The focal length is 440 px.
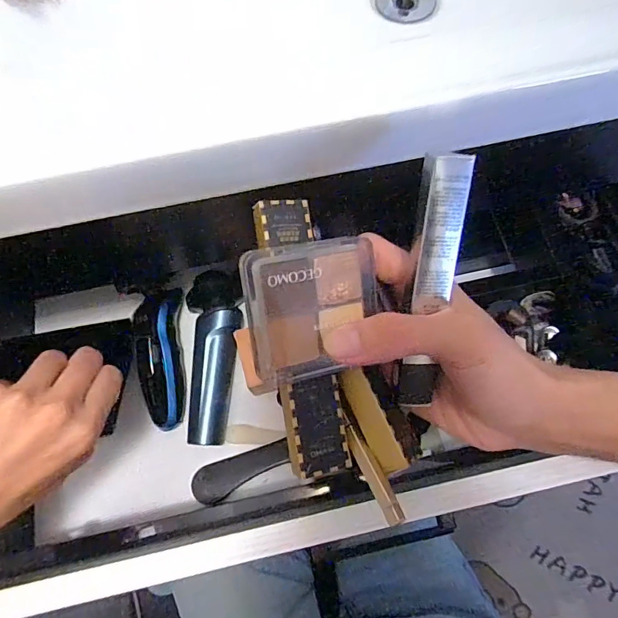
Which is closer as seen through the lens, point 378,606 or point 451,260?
point 451,260

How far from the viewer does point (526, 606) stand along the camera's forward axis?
831mm

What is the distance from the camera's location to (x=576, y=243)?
1.428ft

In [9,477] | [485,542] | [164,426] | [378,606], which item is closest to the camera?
[9,477]

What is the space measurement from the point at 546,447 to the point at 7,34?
42.3 cm

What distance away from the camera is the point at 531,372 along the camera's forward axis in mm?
201

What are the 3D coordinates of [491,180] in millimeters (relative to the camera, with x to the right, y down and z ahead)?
(211, -149, 506)

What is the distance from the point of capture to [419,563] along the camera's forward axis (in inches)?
23.07

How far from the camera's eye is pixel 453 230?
0.634 feet

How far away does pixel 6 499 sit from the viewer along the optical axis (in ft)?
0.764

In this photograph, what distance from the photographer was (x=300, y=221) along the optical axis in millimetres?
222

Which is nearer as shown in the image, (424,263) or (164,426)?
(424,263)

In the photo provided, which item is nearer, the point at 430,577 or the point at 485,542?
the point at 430,577

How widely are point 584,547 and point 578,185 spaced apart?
30.25 inches

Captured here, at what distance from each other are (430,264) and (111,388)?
21.4 centimetres

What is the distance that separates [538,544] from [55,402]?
3.107ft

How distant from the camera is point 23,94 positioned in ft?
1.051

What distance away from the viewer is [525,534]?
0.868m

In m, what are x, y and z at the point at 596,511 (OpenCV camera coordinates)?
(0.580, 0.409, 0.884)

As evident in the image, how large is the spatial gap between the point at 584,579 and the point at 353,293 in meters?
0.967

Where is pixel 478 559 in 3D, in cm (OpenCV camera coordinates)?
(33.4, 49.2, 86.2)

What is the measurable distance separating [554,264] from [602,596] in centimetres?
76.2

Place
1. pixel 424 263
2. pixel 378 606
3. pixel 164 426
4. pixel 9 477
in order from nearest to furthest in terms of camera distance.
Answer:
pixel 424 263
pixel 9 477
pixel 164 426
pixel 378 606
